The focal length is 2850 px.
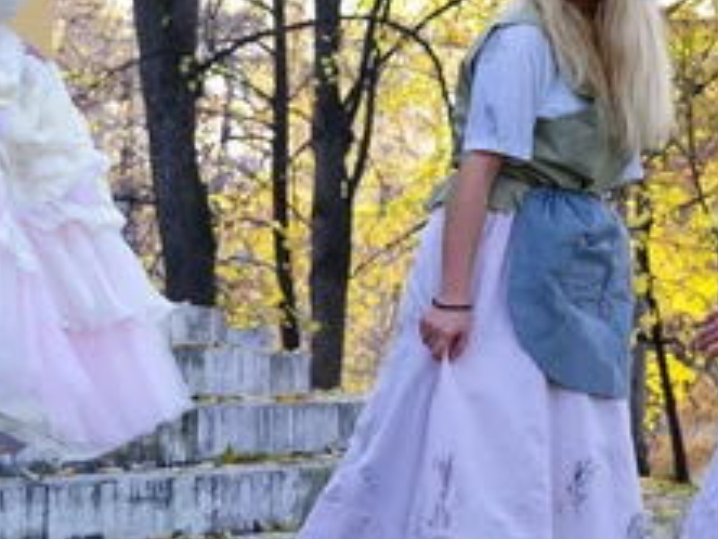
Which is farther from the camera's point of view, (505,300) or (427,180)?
(427,180)

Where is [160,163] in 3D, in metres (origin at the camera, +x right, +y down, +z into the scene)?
(-1.62, -0.86, 23.27)

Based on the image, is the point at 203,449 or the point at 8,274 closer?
the point at 8,274

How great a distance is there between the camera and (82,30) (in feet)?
141

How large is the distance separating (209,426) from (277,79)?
17.1 m

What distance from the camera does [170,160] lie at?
23.2 metres

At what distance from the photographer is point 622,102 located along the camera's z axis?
6.94m

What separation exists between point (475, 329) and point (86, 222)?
1325mm

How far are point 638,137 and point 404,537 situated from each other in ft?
3.70

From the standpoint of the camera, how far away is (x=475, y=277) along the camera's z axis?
6.86 metres

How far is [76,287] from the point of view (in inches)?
295

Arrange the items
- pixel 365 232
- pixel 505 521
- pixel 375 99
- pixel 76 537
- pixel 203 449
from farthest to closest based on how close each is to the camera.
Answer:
pixel 365 232 → pixel 375 99 → pixel 203 449 → pixel 76 537 → pixel 505 521

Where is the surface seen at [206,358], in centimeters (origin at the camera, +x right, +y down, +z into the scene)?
(-60, 35, 1121)

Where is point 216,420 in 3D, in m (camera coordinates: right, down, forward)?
(-0.51, 0.54, 10.24)

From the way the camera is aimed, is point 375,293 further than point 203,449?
Yes

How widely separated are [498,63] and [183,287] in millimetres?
15985

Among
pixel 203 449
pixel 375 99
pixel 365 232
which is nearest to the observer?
pixel 203 449

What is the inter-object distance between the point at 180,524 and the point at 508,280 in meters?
2.61

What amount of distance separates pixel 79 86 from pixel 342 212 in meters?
3.60

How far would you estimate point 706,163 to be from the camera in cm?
2841

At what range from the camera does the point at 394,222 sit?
36.3m

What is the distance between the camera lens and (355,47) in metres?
30.2

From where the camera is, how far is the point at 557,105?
6895 mm
